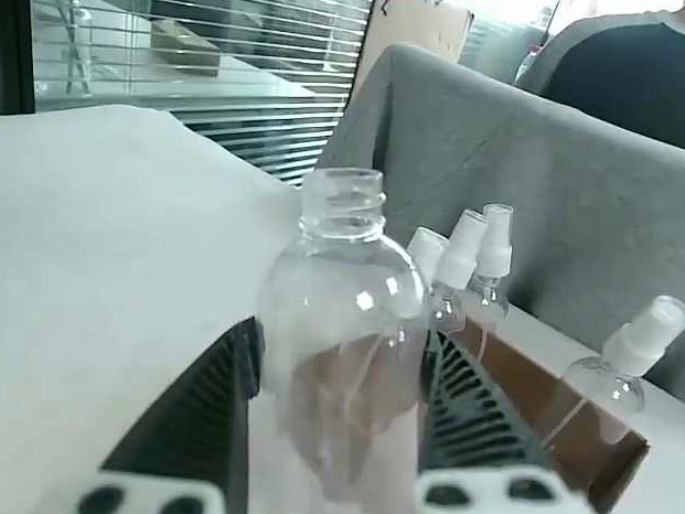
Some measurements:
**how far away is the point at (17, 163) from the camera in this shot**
52.4 cm

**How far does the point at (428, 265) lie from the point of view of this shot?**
24.0 cm

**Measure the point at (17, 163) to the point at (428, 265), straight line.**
48.4 cm

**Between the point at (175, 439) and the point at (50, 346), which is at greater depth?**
the point at (50, 346)

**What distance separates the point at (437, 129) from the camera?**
50.2 cm

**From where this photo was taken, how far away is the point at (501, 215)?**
28.8 cm

